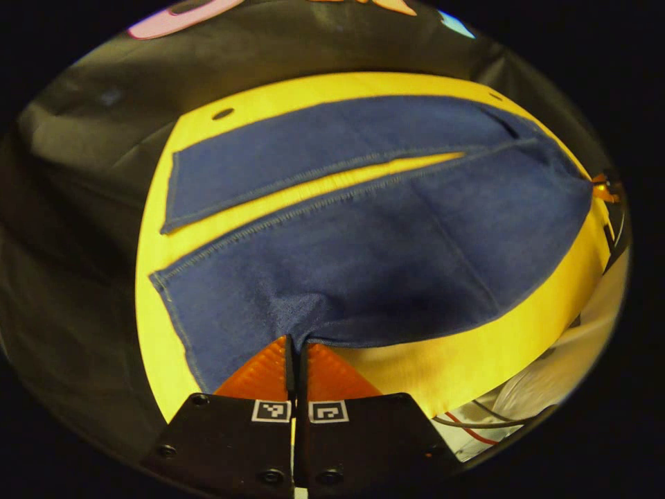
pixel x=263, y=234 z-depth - 19.6 cm
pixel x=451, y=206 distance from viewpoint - 19.8 cm
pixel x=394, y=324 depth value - 15.4 cm
